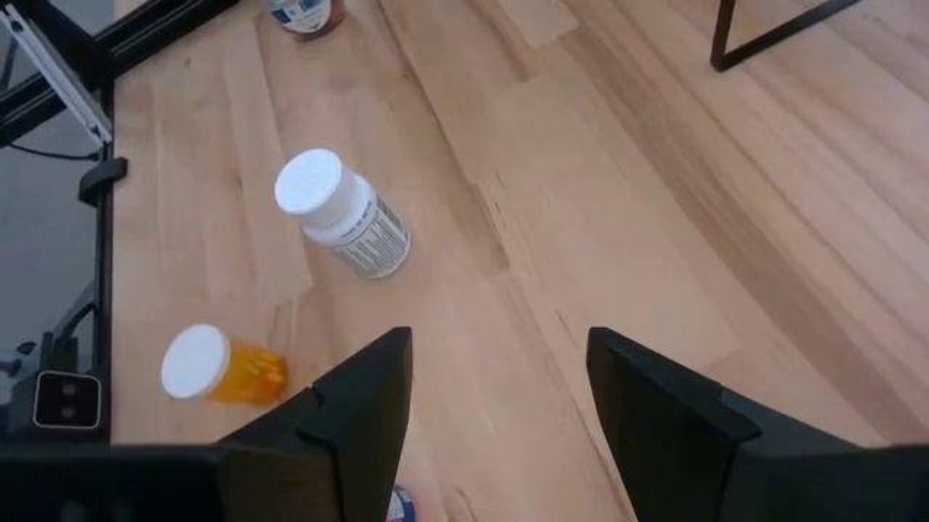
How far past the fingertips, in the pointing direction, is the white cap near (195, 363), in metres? 0.144 m
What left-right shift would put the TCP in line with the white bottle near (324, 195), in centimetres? 8.6 cm left
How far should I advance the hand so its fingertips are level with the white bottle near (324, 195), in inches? 6.4 in
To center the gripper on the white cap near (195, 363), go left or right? left
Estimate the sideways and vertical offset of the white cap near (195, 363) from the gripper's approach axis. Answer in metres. 0.168 m left and 0.098 m down
